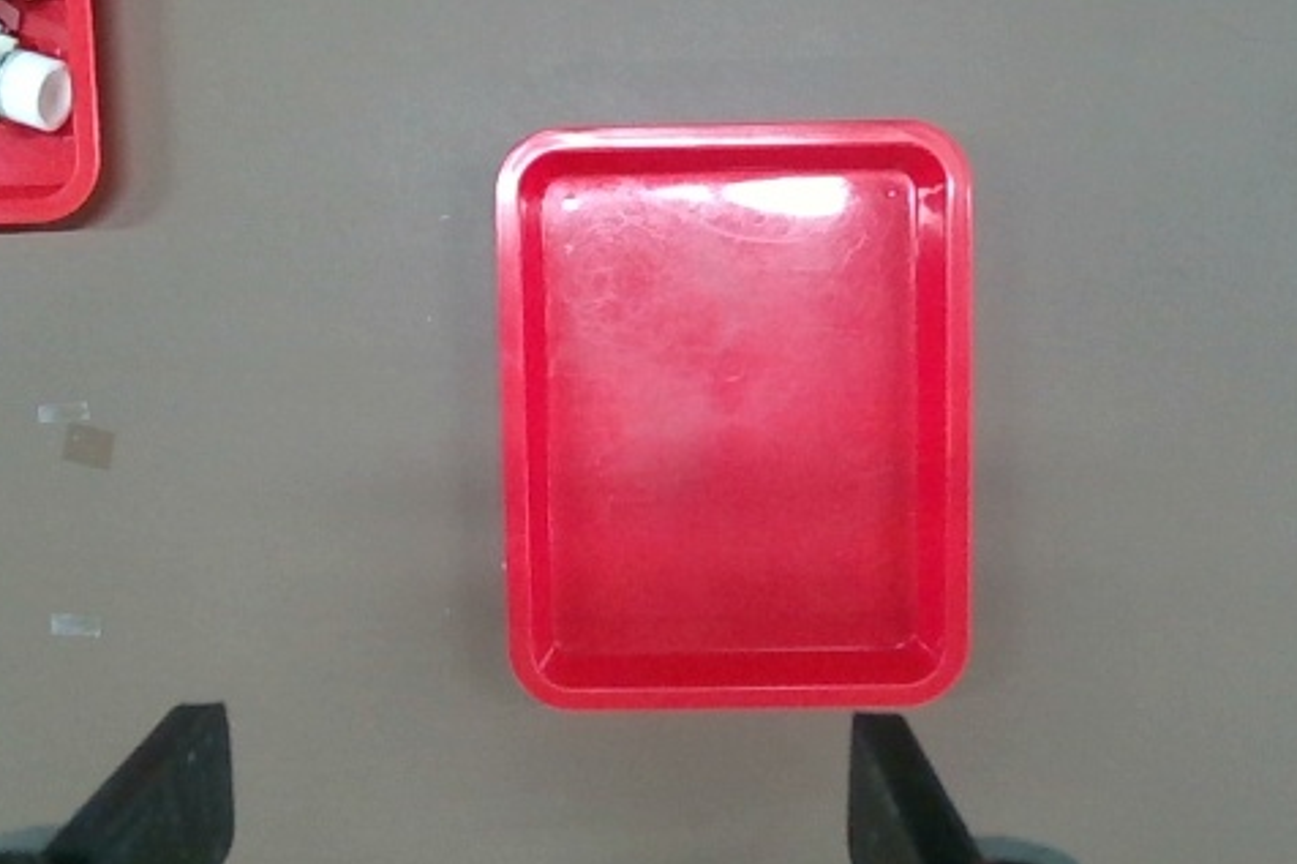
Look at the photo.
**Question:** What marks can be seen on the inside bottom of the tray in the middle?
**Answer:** Fine, swirling scratches

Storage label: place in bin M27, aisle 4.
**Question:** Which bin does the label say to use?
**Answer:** Bin M27

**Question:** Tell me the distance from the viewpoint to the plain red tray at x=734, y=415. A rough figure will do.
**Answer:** 625mm

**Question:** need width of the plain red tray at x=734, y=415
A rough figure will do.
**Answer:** 265mm

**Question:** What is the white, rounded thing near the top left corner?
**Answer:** It is a white cylindrical object that looks like a cap or the end of a bottle.

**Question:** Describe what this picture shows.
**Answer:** An empty red tray sits on a grey surface between two dark gripper fingers, with part of another red tray holding some items at the top left.

